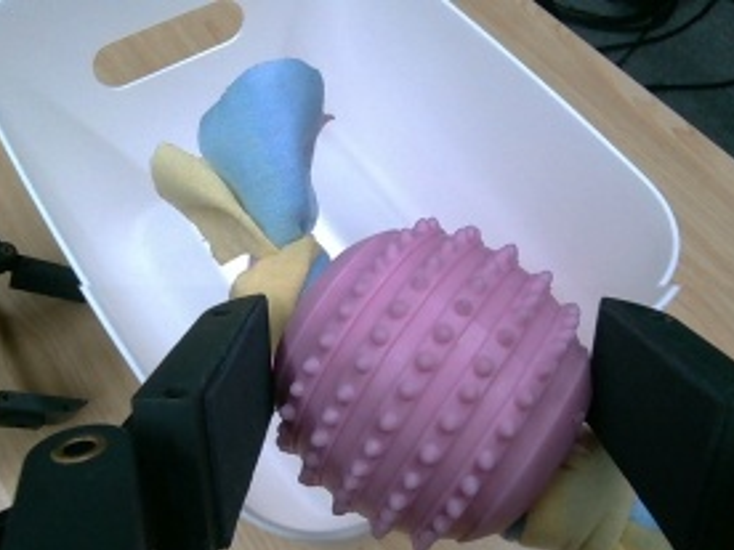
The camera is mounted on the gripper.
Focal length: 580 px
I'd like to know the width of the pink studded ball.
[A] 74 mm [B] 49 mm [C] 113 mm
B
